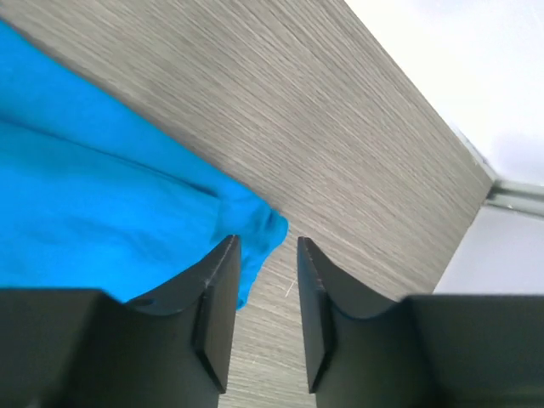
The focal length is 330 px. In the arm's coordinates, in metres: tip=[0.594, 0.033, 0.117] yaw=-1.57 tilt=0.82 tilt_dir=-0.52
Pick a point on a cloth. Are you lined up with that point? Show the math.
Cloth: at (110, 207)
Spot straight below the gripper: (208, 209)
Gap right in the image ≈ -0.059 m
Gap up in the image ≈ 0.006 m
Image right, in the arm's axes = (cos(yaw), sin(yaw)) = (cos(-1.57), sin(-1.57)) = (0.001, -1.000)
Image up, in the arm's axes = (-sin(yaw), cos(yaw)) = (1.000, 0.001)
Move = gap right × image right + gap up × image up = -0.059 × (0.001, -1.000) + 0.006 × (1.000, 0.001) = (0.006, 0.059) m
New position = tip + move = (0.594, 0.033) + (0.006, 0.059) = (0.600, 0.092) m
Distance to move = √(0.006² + 0.059²) = 0.059 m
Lined up (within 0.02 m)? 0.059 ≥ 0.02, so no
